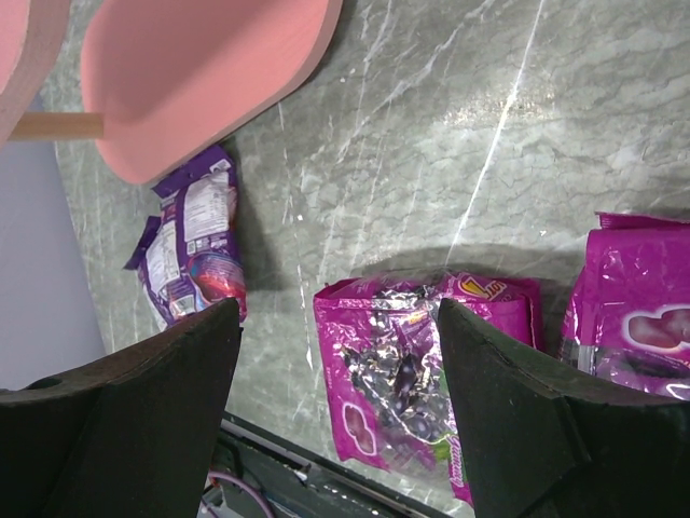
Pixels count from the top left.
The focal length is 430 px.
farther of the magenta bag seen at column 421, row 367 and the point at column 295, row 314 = the point at column 295, row 314
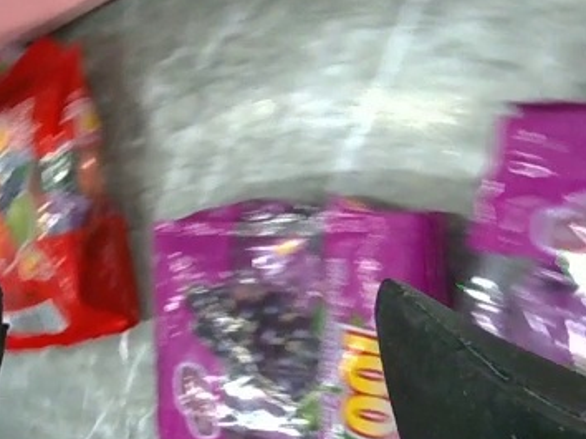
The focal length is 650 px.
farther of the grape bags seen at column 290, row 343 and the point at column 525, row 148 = the grape bags seen at column 290, row 343
